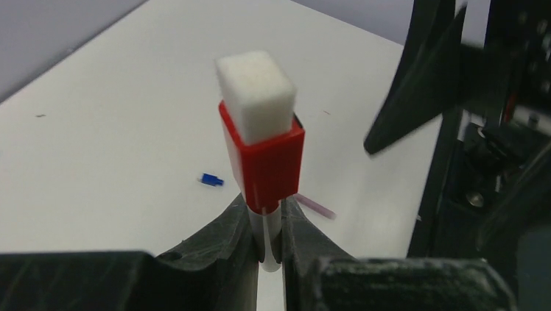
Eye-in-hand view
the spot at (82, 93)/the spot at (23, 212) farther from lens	spot at (82, 93)
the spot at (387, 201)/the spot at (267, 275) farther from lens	spot at (387, 201)
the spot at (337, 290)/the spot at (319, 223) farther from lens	spot at (319, 223)
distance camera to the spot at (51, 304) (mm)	31
